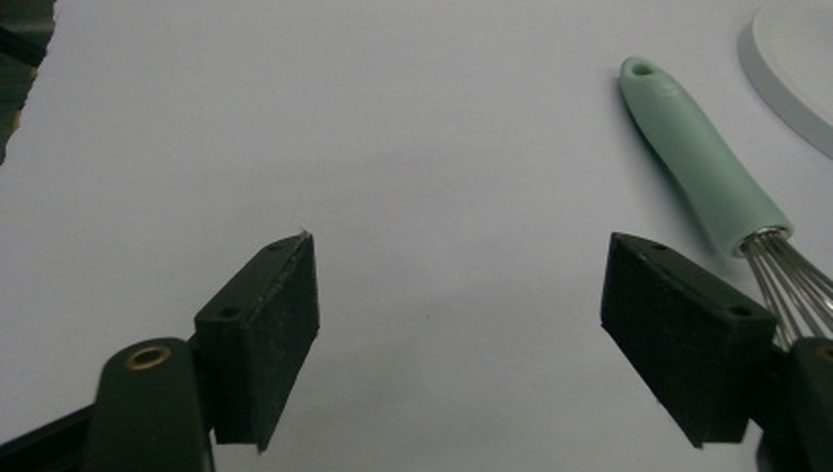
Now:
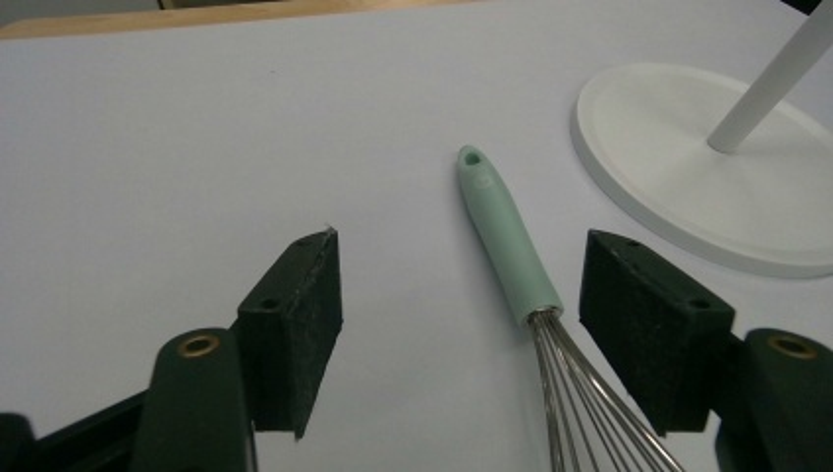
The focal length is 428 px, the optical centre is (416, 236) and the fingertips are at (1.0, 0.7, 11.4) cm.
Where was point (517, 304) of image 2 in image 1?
[719, 228]
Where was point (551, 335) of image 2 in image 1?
[776, 261]
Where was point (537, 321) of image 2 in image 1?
[753, 247]
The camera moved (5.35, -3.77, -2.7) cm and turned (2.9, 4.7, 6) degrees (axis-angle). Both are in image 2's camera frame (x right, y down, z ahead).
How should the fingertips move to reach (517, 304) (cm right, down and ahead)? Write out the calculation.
Match in image 1: (719, 228)
Lens distortion: small
Corrected for the turn = (719, 228) rotated by (-2.9, -4.7, -6) degrees = (668, 221)
Parallax in x = 668 - 517 = 151 px
Pixels from centre = 668 - 416 = 252 px
Depth = (focal length * move right - pixels from centre * move ahead) / parallax = (428 * 5.35 - 252 * (-2.7)) / 151 = (2289.8 - (-680.4)) / 151 = 2970.2 / 151 = 19.7 cm
Right of the camera = (x - centre x) * depth / focal length = (517 - 416) * 19.7 / 428 = 4.6 cm
Down from the camera = (y - centre y) * depth / focal length = (304 - 236) * 19.7 / 428 = 3.1 cm
Offset = (right, down, depth) - fingertips = (4.6, 3.1, 19.7) - (1.0, 0.7, 11.4) = (3.6, 2.4, 8.3) cm
If I closed now, would that point be between the fingertips? no
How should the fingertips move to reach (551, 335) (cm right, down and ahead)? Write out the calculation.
Match in image 1: (776, 261)
Lens distortion: small
Corrected for the turn = (776, 261) rotated by (-2.9, -4.7, -6) degrees = (722, 247)
Parallax in x = 722 - 551 = 171 px
Pixels from centre = 722 - 416 = 306 px
Depth = (focal length * move right - pixels from centre * move ahead) / parallax = (428 * 5.35 - 306 * (-2.7)) / 171 = (2289.8 - (-826.2)) / 171 = 3116 / 171 = 18.2 cm
Right of the camera = (x - centre x) * depth / focal length = (551 - 416) * 18.2 / 428 = 5.7 cm
Down from the camera = (y - centre y) * depth / focal length = (335 - 236) * 18.2 / 428 = 4.2 cm
Offset = (right, down, depth) - fingertips = (5.7, 4.2, 18.2) - (1.0, 0.7, 11.4) = (4.7, 3.5, 6.8) cm
If I closed now, would that point be between the fingertips? no
